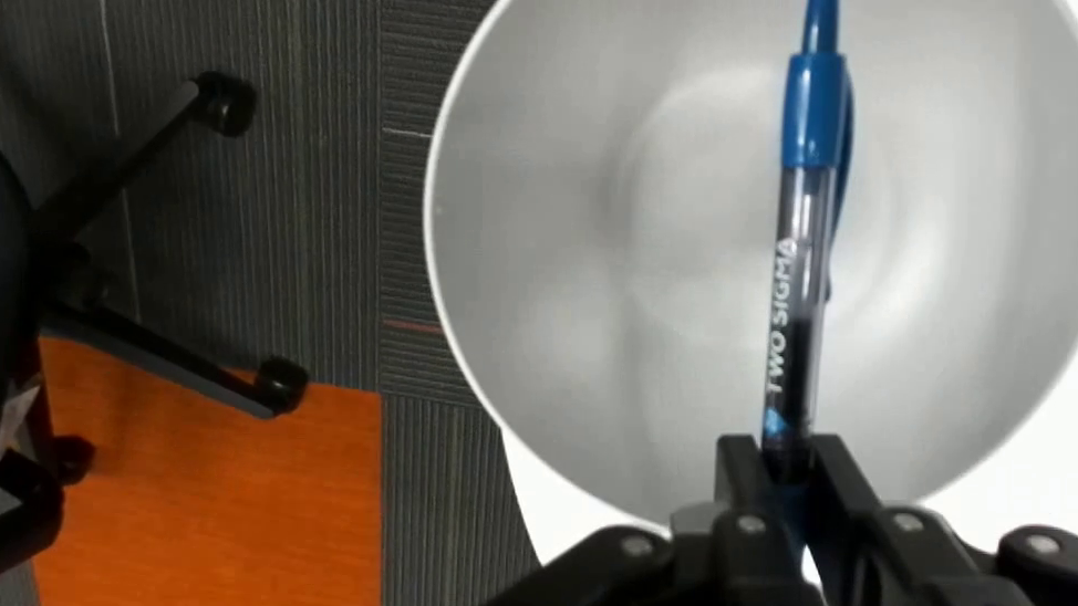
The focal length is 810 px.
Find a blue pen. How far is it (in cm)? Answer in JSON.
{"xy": [804, 256], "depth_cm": 14.8}
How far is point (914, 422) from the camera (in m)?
0.242
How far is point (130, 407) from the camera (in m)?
1.183
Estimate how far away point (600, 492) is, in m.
0.233
